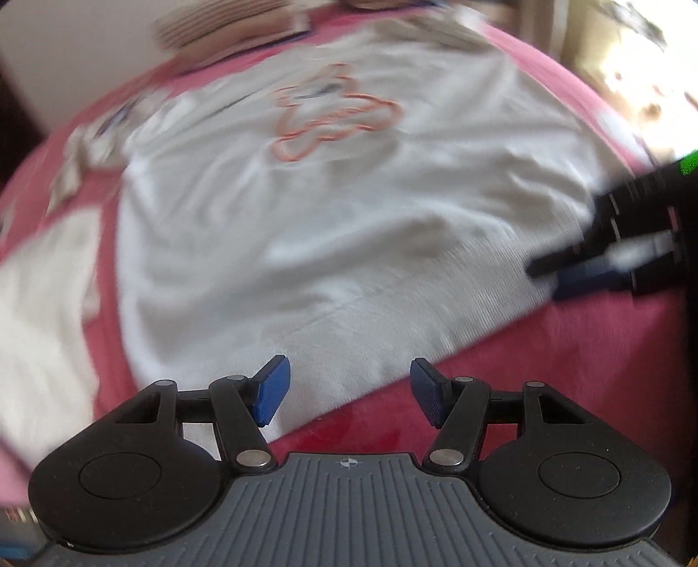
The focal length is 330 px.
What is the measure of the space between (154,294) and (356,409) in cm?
17.4

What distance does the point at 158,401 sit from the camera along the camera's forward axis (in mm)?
80

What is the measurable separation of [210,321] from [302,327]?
65 mm

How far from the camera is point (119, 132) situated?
0.403 m

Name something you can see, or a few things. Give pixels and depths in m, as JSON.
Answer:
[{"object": "white sweatshirt", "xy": [332, 210], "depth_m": 0.236}]

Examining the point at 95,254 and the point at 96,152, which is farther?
the point at 96,152

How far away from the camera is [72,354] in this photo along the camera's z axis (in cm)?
18.9

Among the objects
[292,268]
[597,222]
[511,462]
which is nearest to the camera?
[511,462]

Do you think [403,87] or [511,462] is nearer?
[511,462]

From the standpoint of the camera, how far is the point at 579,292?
0.168 m

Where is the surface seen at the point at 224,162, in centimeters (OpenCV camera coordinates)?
(-12.3, -12.2, 28.7)

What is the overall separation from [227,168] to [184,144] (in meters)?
0.100

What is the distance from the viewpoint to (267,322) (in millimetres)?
202

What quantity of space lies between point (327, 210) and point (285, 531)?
0.217 m

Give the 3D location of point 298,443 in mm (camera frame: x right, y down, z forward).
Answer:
(-30, 89, 170)

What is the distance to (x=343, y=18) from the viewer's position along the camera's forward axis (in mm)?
517

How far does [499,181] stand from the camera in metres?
0.227

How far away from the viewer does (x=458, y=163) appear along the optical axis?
0.240 meters
